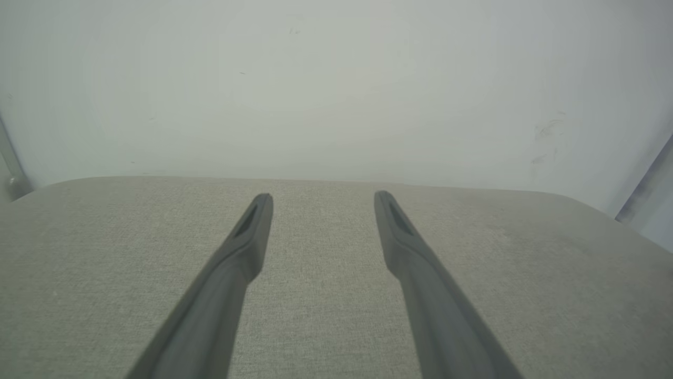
Query: farther from camera: the surface at [406, 139] or the surface at [562, 317]?
Result: the surface at [406, 139]
Query: Depth estimate for the surface at [182, 121], please.
Result: Roughly 0.598 m from the viewpoint.
Query: How far does the surface at [404, 122] lie from the point of view of this shot?
Result: Around 0.667 m.
